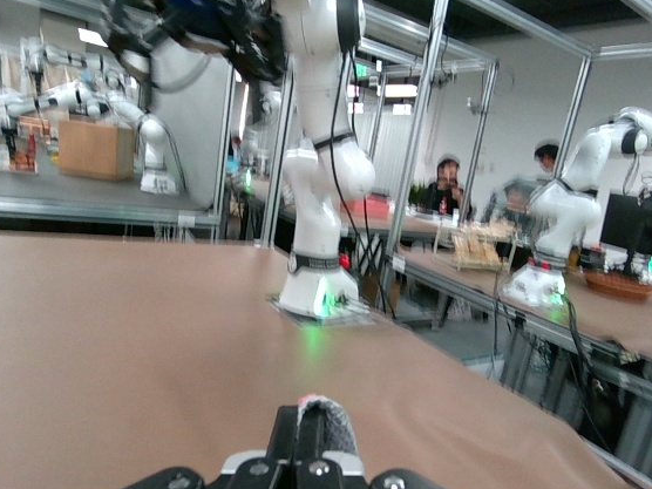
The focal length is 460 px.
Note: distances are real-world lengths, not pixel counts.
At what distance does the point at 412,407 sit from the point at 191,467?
1.245 feet

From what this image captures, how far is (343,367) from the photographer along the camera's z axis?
2.819ft

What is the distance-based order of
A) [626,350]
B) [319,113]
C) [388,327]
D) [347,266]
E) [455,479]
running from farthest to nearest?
1. [626,350]
2. [347,266]
3. [388,327]
4. [319,113]
5. [455,479]

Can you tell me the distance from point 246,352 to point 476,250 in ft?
5.059

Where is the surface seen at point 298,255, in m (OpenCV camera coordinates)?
(-0.068, 0.027, 1.129)

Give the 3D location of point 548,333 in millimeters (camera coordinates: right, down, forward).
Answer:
(738, 296, 1487)

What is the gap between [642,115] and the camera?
1710 mm

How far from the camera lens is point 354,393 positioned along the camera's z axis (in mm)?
770

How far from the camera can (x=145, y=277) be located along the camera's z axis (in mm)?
1190

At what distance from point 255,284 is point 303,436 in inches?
45.98

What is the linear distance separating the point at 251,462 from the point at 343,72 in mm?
903

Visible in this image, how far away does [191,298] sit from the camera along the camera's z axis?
1.096 meters

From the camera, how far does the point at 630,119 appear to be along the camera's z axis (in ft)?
5.587

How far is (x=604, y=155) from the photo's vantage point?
1.663 m

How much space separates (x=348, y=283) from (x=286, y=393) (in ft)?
1.617

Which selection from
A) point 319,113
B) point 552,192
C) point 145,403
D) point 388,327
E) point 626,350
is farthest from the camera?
point 552,192

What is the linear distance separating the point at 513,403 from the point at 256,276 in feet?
2.641

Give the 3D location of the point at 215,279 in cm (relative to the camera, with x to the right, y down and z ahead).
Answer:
(-31.1, 10.0, 127.6)

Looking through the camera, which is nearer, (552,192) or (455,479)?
(455,479)

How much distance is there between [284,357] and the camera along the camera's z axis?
864 mm

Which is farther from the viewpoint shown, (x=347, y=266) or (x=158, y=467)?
(x=347, y=266)

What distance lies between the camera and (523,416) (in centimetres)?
77.8

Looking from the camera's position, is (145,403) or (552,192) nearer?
(145,403)
